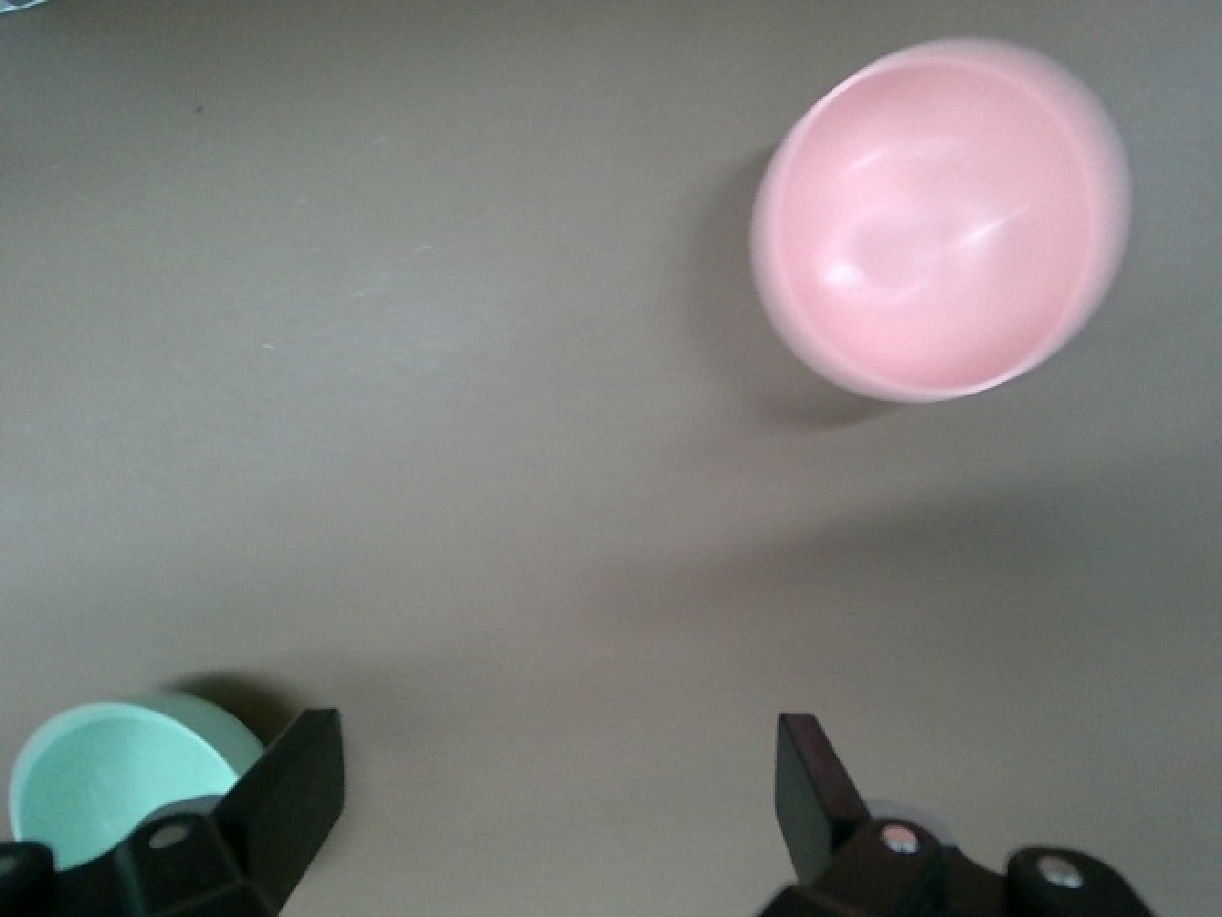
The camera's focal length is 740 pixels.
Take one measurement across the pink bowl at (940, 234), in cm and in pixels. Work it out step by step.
Physical size ≈ 13.6 cm
Opposite edges: (865, 70), (1017, 374)
Size in the image = √((1017 − 865)² + (374 − 70)²) = 340 px
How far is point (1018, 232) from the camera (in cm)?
31.8
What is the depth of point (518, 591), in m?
0.391
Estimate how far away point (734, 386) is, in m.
0.363
